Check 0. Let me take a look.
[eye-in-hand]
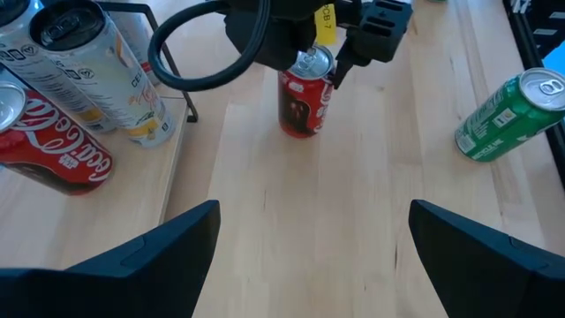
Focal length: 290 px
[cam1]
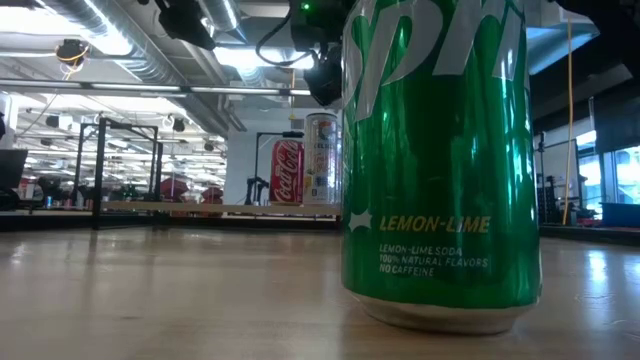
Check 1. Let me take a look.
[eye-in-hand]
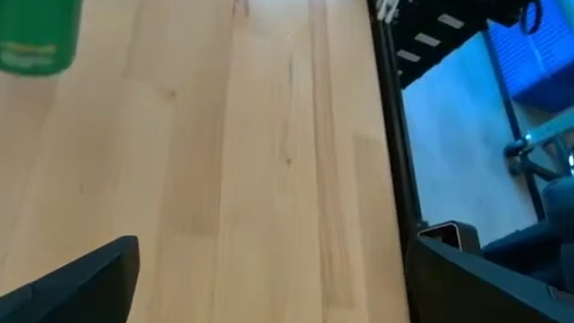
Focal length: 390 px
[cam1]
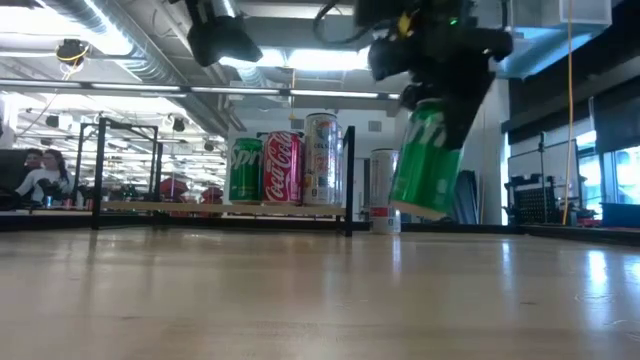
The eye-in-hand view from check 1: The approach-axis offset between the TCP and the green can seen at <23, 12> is 14.4 centimeters.
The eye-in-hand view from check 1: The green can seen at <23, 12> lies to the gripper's left.
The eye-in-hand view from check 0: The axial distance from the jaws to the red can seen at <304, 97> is 22.8 centimeters.
